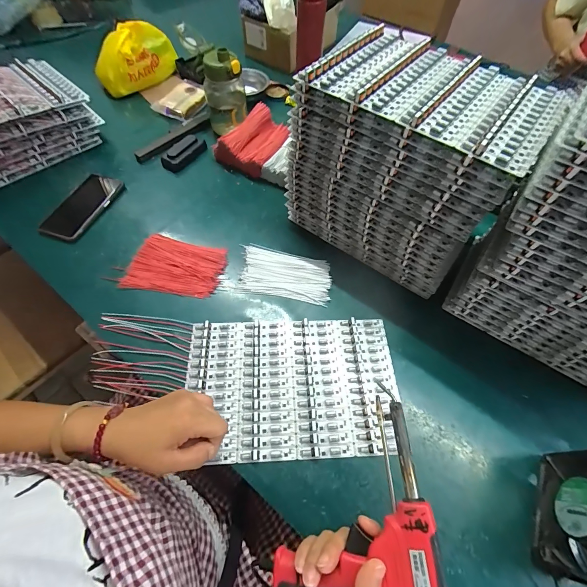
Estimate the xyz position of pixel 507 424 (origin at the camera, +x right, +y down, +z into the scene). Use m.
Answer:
(0.299, 0.183, 0.428)

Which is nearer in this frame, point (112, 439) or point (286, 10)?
point (112, 439)

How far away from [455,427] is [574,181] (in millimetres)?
324

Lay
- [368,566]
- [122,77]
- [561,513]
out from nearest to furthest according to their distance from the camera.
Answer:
[368,566] < [561,513] < [122,77]

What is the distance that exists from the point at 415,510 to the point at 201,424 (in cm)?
21.5

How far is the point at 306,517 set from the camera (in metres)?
0.359

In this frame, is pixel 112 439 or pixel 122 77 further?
pixel 122 77

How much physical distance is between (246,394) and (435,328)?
32.0 cm

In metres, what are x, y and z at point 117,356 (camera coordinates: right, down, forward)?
(-0.254, 0.091, 0.441)

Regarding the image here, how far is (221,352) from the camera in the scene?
0.454m

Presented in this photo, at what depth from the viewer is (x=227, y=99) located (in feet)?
2.201

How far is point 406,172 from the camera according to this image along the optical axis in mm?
399

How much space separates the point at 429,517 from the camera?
0.866 ft

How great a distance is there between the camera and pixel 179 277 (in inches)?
20.16

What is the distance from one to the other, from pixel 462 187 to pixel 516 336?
0.256m

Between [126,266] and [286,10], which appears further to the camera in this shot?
[286,10]

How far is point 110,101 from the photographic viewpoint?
79.7cm

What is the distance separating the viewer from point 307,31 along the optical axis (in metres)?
0.706

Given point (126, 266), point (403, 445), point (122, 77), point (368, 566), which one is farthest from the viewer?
point (122, 77)

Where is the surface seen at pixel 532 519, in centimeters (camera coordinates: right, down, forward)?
(29.1, 27.5, 37.1)

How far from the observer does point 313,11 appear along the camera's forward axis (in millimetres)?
648

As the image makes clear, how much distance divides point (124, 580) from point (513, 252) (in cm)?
48.6

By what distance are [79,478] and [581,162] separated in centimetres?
52.7
